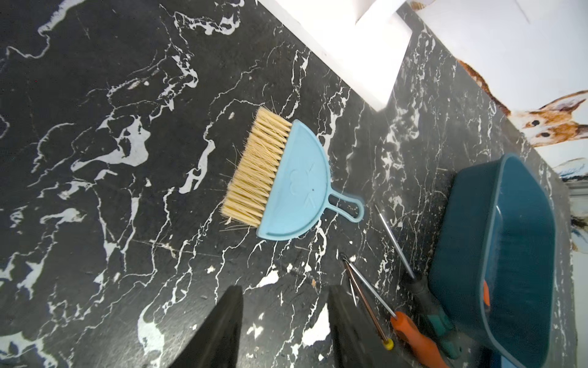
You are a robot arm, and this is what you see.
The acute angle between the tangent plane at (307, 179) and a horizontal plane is 2°.
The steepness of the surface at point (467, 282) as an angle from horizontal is 89°.
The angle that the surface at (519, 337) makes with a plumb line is 4°.
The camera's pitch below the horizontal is 64°.
